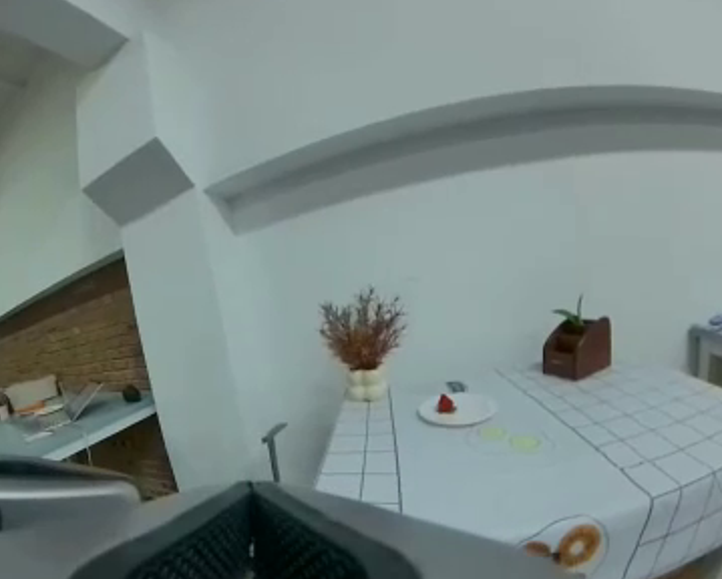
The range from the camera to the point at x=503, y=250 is 92.0 centimetres.
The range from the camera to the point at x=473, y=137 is 92.9 centimetres.
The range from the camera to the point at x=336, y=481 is 38.7 centimetres.
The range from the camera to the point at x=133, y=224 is 89.7 centimetres.
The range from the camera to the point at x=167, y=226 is 87.2 centimetres.
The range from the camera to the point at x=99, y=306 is 115.5 centimetres.
